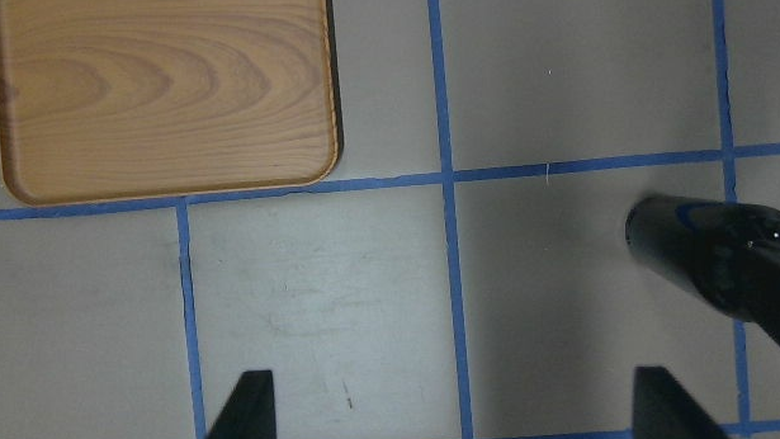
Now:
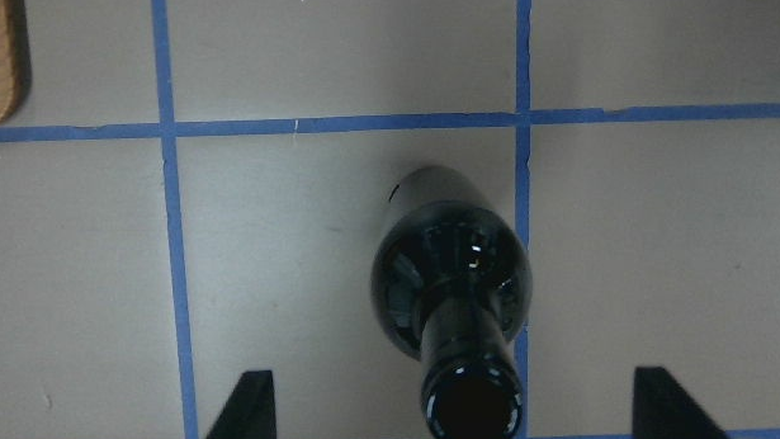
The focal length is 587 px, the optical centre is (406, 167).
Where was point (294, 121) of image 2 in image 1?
[546, 165]
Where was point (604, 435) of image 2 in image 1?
out of view
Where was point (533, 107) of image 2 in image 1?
[735, 144]
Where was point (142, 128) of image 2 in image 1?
[428, 177]
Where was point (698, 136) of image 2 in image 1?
out of view
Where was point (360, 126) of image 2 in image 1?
[598, 166]
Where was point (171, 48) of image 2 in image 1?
[451, 115]
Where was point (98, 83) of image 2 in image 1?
[395, 144]
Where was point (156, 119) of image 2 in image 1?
[439, 170]
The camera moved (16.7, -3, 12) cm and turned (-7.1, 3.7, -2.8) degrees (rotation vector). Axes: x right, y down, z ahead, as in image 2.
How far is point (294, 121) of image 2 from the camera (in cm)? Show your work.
Same point in image 1: (546, 165)
Lens distortion: small
With the camera's turn undone = (546, 165) rotated by (7.1, -3.7, 2.8) degrees = (509, 98)
Disparity in x = 509 − 294 = 215 px
Pixels from centre = 509 − 406 = 103 px
Depth = (focal length × move right − pixels from centre × move ahead) ÷ disparity = (587 × 16.7 − 103 × 12) ÷ 215 = (9802.9 − 1236) ÷ 215 = 8566.9 ÷ 215 = 39.8 cm
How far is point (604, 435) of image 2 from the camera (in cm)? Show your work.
Same point in image 1: out of view, so can't triangulate
Depth by eye ≈ 43.0 cm
